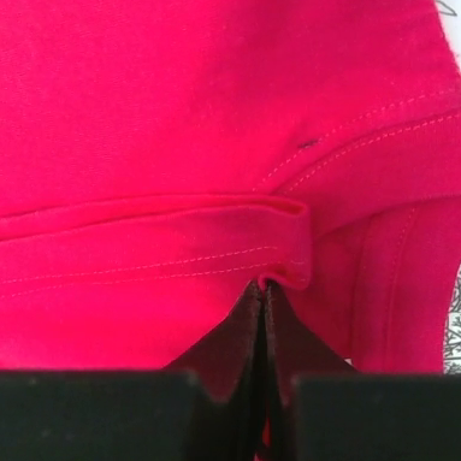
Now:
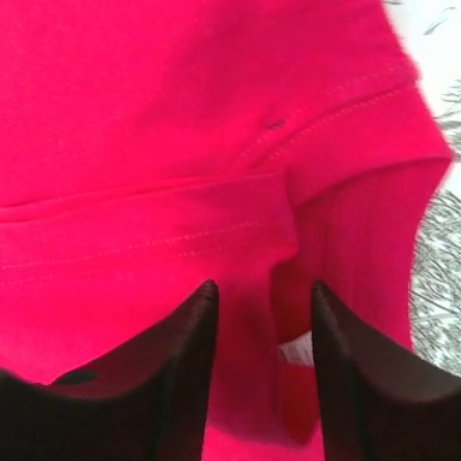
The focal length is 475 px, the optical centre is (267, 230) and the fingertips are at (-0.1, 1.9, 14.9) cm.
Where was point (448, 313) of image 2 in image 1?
out of view
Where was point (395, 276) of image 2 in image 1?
[431, 312]
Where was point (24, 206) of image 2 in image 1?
[35, 214]
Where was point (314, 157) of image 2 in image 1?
[348, 182]
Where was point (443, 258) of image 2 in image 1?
out of view
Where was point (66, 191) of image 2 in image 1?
[79, 203]
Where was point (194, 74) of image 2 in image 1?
[221, 84]
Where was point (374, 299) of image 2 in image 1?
[406, 334]
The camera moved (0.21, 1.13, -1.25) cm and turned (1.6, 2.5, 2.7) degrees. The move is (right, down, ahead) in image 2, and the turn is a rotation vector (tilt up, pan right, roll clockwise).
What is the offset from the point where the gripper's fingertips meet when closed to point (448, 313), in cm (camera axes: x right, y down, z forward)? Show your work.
Same point in image 1: out of view, so can't triangulate
Estimated depth ≈ 16.1 cm
Right of the camera = (x − centre x) × depth ÷ focal length = (448 − 267) × 16.1 ÷ 475 = 6.1 cm
Down from the camera = (y − centre y) × depth ÷ focal length = (313 − 230) × 16.1 ÷ 475 = 2.8 cm
From the fingertips = (right, down, depth) − fingertips = (6.1, 2.8, 16.1) − (-0.1, 1.9, 14.9) = (6.2, 0.9, 1.2) cm
Between the fingers? no
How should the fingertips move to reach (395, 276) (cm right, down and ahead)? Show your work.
Same point in image 1: (431, 312)
Lens distortion: small
With the camera's turn undone = (431, 312) rotated by (-1.6, -2.5, -2.7) degrees = (413, 317)
Disparity in y = 317 − 276 = 41 px
Pixels from centre = 317 − 230 = 87 px
Depth = (focal length × move down − pixels from centre × move ahead) ÷ disparity = (475 × 1.13 − 87 × (-1.25)) ÷ 41 = (536.75 − (-108.75)) ÷ 41 = 645.5 ÷ 41 = 15.7 cm
Right of the camera = (x − centre x) × depth ÷ focal length = (395 − 267) × 15.7 ÷ 475 = 4.2 cm
Down from the camera = (y − centre y) × depth ÷ focal length = (276 − 230) × 15.7 ÷ 475 = 1.5 cm
From the fingertips = (right, down, depth) − fingertips = (4.2, 1.5, 15.7) − (-0.1, 1.9, 14.9) = (4.3, -0.4, 0.8) cm
Between the fingers? maybe
